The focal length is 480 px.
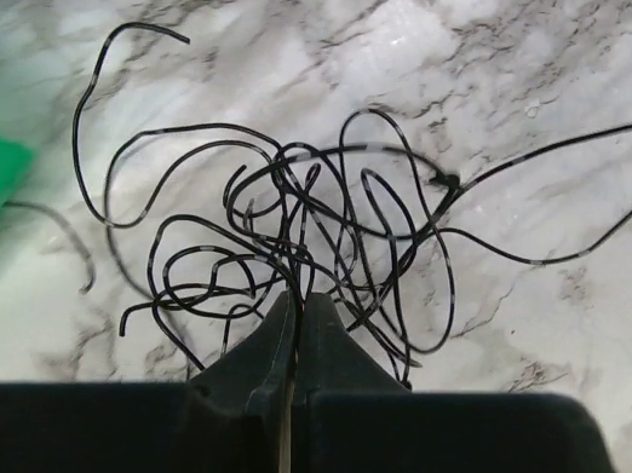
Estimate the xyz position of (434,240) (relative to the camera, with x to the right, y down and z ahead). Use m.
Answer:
(0.046, 0.001, 0.185)

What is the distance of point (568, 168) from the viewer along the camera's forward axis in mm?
183

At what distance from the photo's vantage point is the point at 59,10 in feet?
0.530

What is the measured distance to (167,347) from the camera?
0.186 metres

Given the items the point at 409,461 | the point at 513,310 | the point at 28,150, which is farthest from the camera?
the point at 513,310

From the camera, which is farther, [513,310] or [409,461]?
[513,310]

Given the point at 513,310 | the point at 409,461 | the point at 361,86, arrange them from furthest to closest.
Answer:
the point at 513,310 > the point at 361,86 > the point at 409,461

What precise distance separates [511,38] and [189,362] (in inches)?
6.84

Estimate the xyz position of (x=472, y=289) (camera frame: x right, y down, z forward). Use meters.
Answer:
(0.064, 0.022, 0.190)

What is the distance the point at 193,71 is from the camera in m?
0.168

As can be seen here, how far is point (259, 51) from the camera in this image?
168mm

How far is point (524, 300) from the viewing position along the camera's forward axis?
7.57 inches

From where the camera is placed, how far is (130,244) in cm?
17.8

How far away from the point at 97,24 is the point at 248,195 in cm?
7.7

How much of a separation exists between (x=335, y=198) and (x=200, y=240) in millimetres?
53

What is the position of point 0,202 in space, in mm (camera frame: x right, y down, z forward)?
(-96, -10, 146)

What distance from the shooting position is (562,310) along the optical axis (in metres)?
0.194

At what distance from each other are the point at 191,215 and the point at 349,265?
6.2cm

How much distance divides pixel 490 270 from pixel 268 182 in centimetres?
9.5

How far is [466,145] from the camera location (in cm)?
17.9

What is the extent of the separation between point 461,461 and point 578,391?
20.8cm

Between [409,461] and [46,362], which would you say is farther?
[46,362]

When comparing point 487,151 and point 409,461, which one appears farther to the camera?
point 487,151
